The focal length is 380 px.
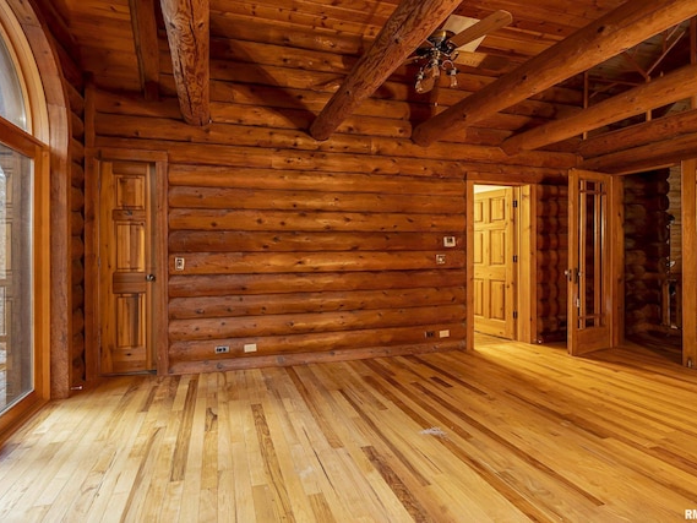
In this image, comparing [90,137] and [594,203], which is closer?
[90,137]

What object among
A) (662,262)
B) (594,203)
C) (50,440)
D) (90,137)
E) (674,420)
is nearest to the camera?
(50,440)

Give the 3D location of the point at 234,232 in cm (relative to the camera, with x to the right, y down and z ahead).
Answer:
(-123, -32, 399)

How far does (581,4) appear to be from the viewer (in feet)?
12.9

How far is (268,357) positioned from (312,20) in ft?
11.9

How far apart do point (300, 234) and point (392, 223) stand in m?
1.14

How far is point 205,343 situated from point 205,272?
0.75 metres

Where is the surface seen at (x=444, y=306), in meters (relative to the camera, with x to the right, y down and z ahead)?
(1.21, 0.58, 4.86)

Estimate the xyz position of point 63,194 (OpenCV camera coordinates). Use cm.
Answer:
(-242, -57, 309)

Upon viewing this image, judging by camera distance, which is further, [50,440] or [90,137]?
[90,137]

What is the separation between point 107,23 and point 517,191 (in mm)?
5038

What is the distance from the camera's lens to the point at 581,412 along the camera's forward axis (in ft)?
9.90

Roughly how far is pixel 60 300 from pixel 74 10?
7.87 ft

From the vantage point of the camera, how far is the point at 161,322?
3753mm

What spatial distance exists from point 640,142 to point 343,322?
4087 millimetres

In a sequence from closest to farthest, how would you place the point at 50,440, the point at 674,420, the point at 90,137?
1. the point at 50,440
2. the point at 674,420
3. the point at 90,137

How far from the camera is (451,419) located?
285 cm

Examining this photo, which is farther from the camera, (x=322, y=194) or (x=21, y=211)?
(x=322, y=194)

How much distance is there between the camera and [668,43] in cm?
459

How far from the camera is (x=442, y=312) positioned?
4.85 m

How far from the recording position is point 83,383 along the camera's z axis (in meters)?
3.45

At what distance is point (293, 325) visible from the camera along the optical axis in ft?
13.8

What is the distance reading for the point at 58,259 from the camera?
10.1 feet
